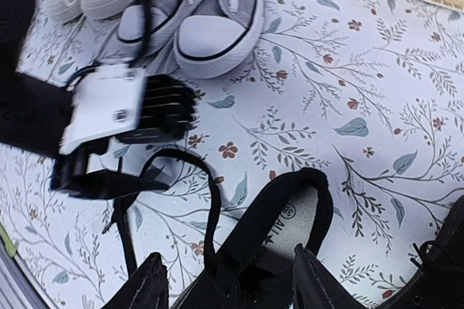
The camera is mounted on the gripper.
(1) To push the printed insole near (291, 230) toward the shoe near (220, 35), should I put my hand on the left or right side of the printed insole near (291, 230), as seen from the camera?
Solution: Right
(2) Would a small rightward shift of the gripper, as seen by the wrist camera, take it toward or away from the printed insole near (291, 230)?
Solution: Toward
